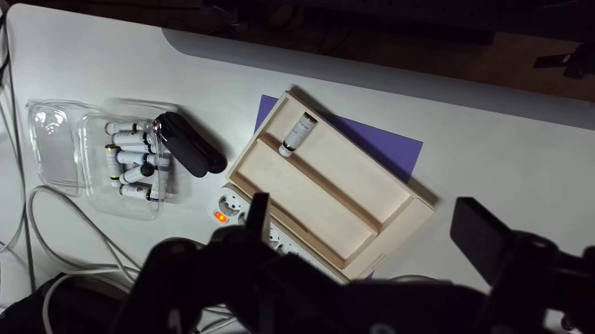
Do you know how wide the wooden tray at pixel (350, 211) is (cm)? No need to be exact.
approx. 18 cm
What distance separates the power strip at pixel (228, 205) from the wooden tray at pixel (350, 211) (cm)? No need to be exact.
approx. 21 cm
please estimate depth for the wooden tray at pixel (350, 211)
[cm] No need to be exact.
approx. 54 cm
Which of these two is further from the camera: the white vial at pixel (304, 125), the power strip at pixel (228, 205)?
the power strip
